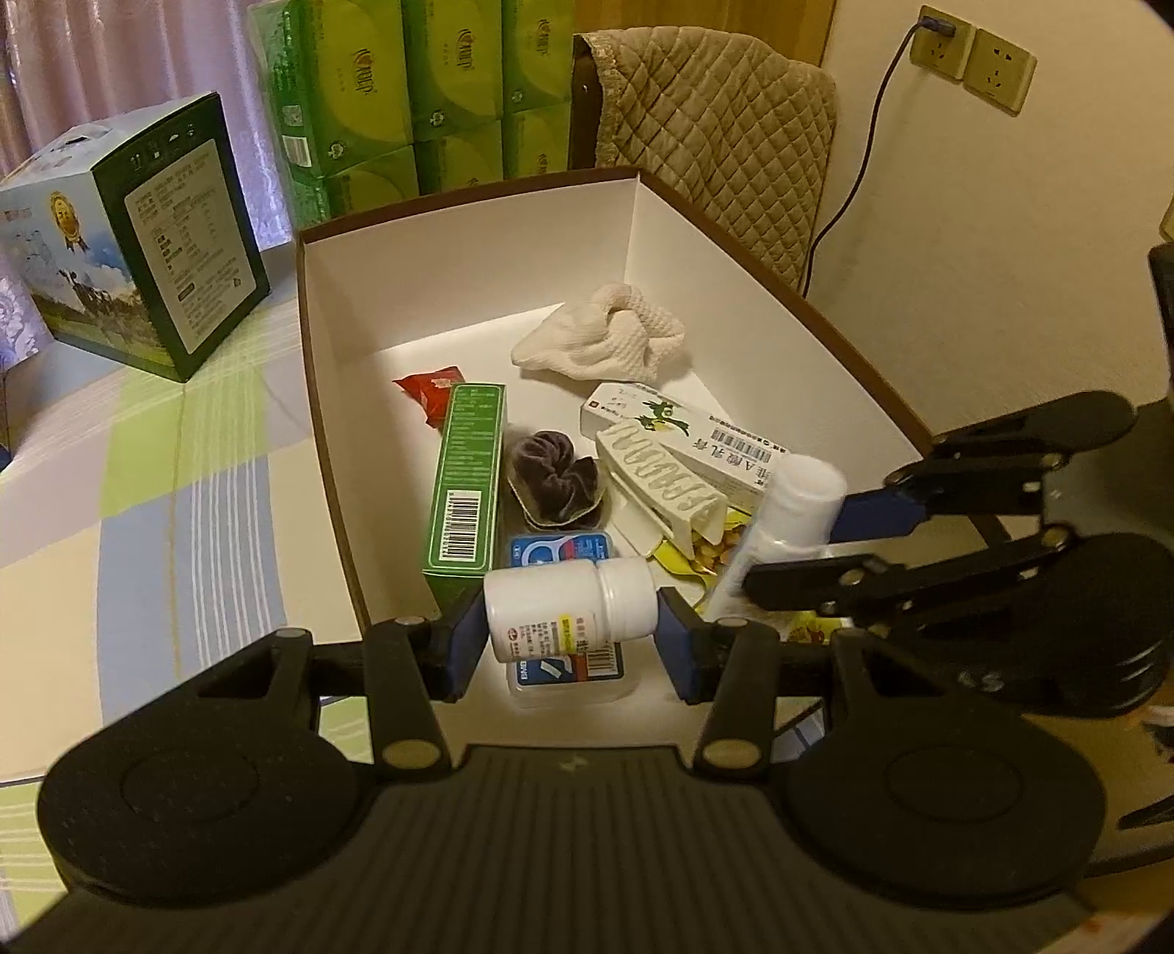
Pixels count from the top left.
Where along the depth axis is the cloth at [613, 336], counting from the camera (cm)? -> 33.5
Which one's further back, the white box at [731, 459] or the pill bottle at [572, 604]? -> white box
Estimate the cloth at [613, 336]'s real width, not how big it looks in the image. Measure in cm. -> 5.9
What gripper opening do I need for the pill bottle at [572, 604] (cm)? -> 2.5
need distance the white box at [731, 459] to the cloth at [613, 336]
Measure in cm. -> 10.5
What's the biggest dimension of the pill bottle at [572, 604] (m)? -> 0.045
